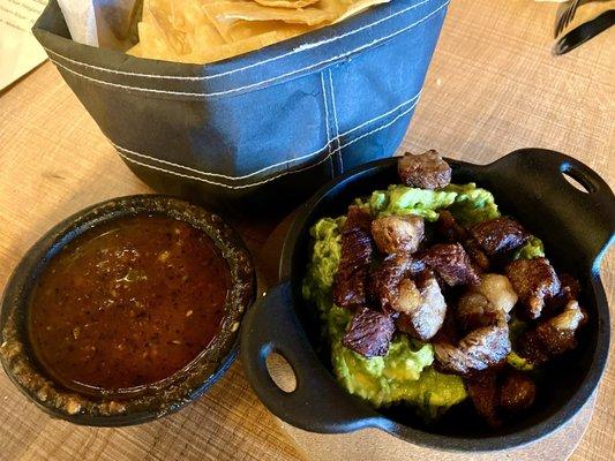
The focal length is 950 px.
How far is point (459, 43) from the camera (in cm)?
56.9
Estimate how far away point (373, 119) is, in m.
0.441
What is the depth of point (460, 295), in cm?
37.8
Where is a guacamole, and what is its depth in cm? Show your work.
Pixel: (404, 352)
Edges: (379, 405), (413, 188)
Size in the image = √((413 − 379)² + (405 − 188)²) = 220 px
True size ≈ 8.7 cm
Depth = focal length × true size / size in the image = 950 × 8.7 / 220 = 37.6 cm
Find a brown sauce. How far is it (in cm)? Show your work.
Pixel: (128, 302)
Edges: (36, 353), (220, 256)
Size in the image = √((220 − 36)² + (353 − 256)²) = 208 px
True size ≈ 9.1 cm
Depth = focal length × true size / size in the image = 950 × 9.1 / 208 = 41.6 cm
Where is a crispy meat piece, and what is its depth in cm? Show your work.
Pixel: (353, 258)
Edges: (347, 307), (360, 208)
Size in the image = √((360 − 347)² + (307 − 208)²) = 100 px
True size ≈ 4.0 cm
Depth = focal length × true size / size in the image = 950 × 4.0 / 100 = 38.0 cm
